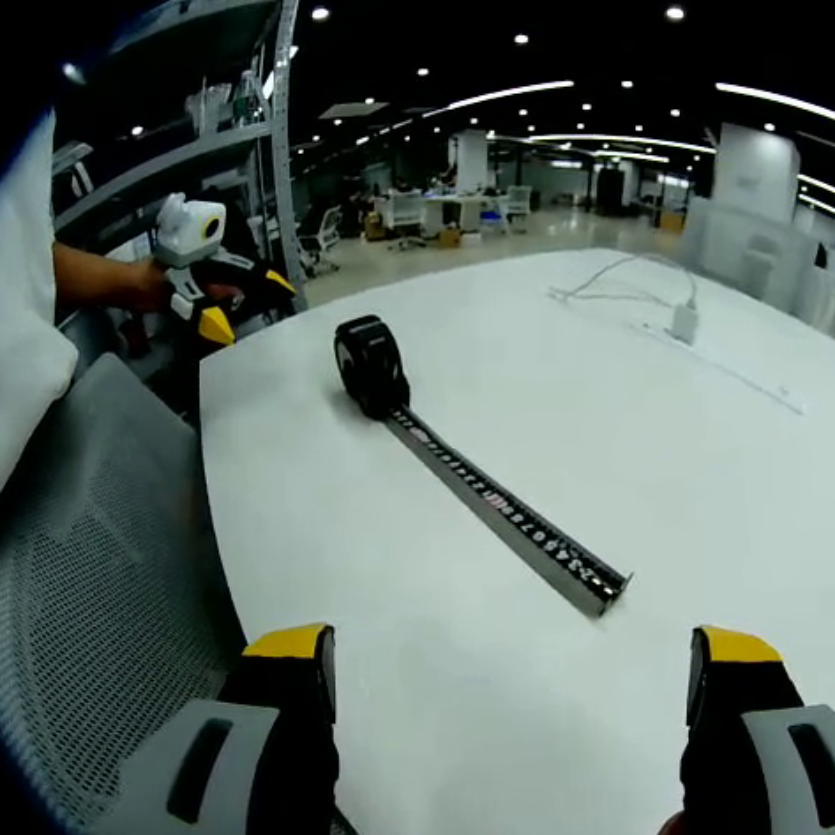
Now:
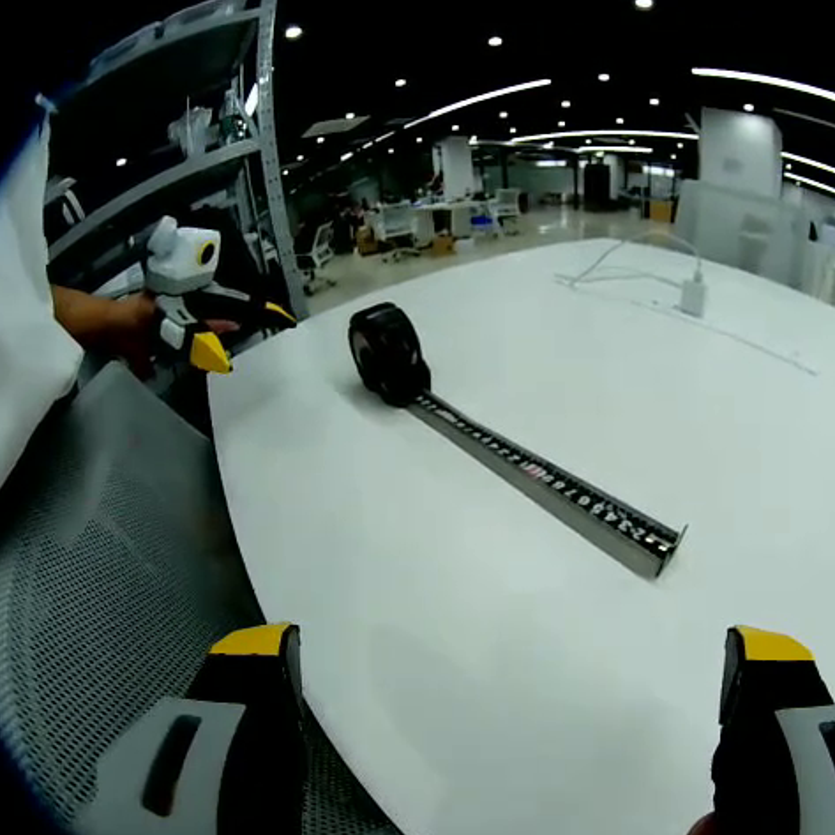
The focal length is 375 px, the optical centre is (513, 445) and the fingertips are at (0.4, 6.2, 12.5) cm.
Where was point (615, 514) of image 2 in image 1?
[567, 553]
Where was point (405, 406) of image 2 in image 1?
[382, 420]
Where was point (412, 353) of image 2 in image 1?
[392, 369]
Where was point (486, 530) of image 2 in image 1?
[444, 555]
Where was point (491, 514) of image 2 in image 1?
[451, 540]
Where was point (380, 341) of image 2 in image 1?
[361, 355]
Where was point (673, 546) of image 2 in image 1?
[618, 591]
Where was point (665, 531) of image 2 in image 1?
[613, 575]
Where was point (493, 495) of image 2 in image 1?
[455, 520]
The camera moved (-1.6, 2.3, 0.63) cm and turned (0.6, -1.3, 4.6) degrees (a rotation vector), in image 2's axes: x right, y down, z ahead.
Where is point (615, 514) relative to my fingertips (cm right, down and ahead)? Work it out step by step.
Match in image 1: (567, 553)
Lens distortion: small
With the camera's turn undone = (567, 553) rotated by (-0.6, 1.3, -4.6) degrees = (585, 553)
Shift in y = 553 - 514 = 39 px
Pixels from centre = 553 - 445 = 108 px
Depth = (focal length · move down - pixels from centre · move ahead) / shift = (375 · 2.3 - 108 · 0.63) / 39 = (862.5 - 68.04) / 39 = 794.46 / 39 = 20.4 cm
Right of the camera ≈ 5.8 cm
Down from the camera ≈ 3.9 cm
From the fingertips = (right, down, depth) - fingertips = (5.8, 3.9, 20.4) - (0.4, 6.2, 12.5) = (5.4, -2.3, 7.9) cm
Would closing now pinch that exact spot? no
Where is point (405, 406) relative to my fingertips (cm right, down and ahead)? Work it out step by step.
Match in image 1: (382, 420)
Lens distortion: small
With the camera's turn undone = (382, 420) rotated by (-0.6, 1.3, -4.6) degrees = (390, 434)
Shift in y = 434 - 406 = 28 px
Pixels from centre = 434 - 445 = -11 px
Depth = (focal length · move down - pixels from centre · move ahead) / shift = (375 · 2.3 - (-11) · 0.63) / 28 = (862.5 - (-6.93)) / 28 = 869.43 / 28 = 31.1 cm
Right of the camera ≈ -9.2 cm
Down from the camera ≈ -3.3 cm
From the fingertips = (right, down, depth) - fingertips = (-9.2, -3.3, 31.1) - (0.4, 6.2, 12.5) = (-9.6, -9.5, 18.6) cm
Would closing now pinch that exact spot? no
